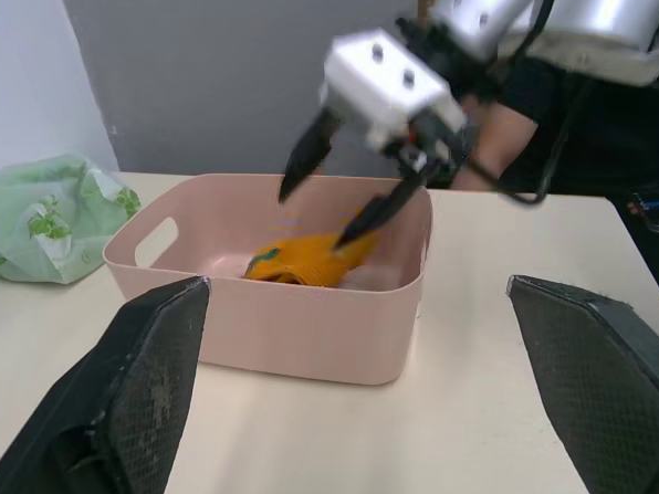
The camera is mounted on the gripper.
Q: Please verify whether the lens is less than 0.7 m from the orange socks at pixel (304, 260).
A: yes
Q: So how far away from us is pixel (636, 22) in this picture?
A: 223 mm
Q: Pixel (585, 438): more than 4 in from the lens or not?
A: no
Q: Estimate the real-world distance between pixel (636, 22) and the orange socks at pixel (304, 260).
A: 253 mm
